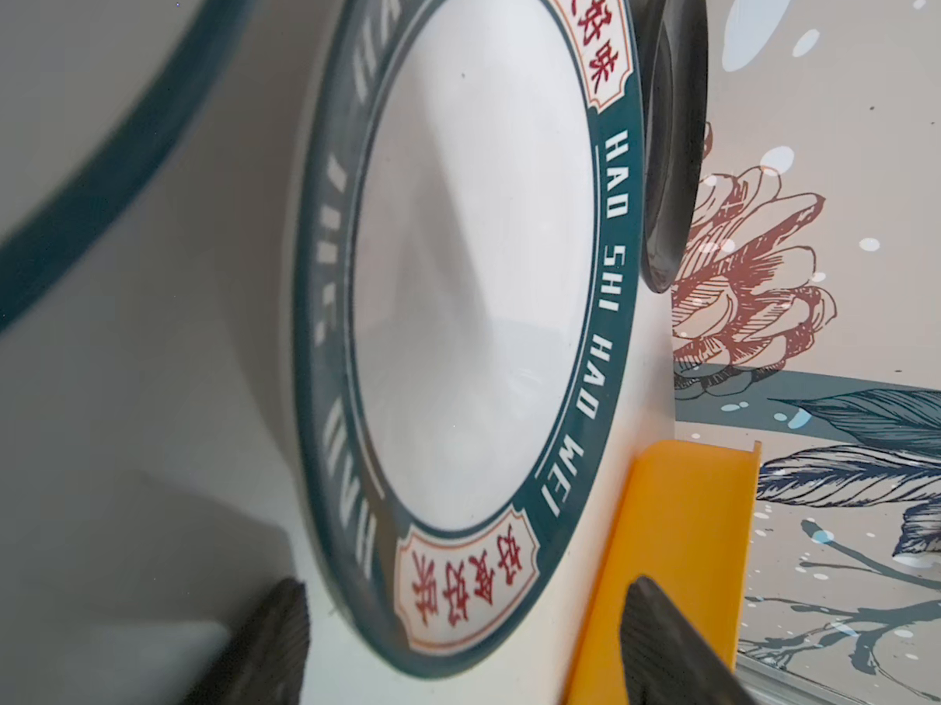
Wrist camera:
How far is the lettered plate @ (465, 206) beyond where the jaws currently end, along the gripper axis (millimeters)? The lettered plate @ (465, 206): 65 mm.
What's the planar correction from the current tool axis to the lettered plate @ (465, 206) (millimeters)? It's 3 mm to the right and 49 mm up in the gripper's frame.
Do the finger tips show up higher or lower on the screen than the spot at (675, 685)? The finger tips are higher in the picture.
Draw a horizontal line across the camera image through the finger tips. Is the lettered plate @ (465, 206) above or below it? The lettered plate @ (465, 206) appears above the finger tips in the camera image.
